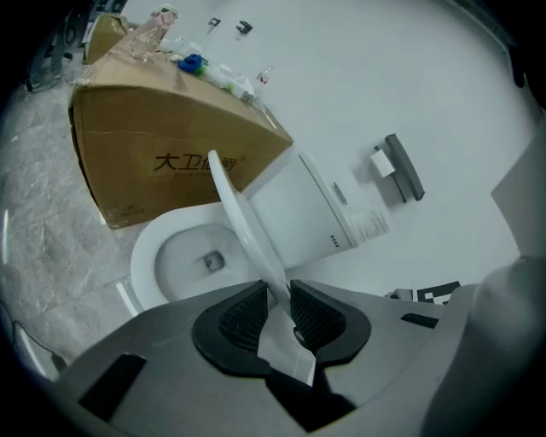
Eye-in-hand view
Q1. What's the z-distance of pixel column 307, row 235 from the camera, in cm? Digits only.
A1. 43.0

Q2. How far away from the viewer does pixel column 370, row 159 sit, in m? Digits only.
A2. 0.480

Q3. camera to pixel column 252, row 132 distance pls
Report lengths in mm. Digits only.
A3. 429

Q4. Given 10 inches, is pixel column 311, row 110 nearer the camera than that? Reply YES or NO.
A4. NO

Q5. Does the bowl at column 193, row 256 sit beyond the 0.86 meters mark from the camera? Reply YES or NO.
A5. NO

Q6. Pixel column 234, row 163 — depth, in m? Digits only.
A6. 0.553

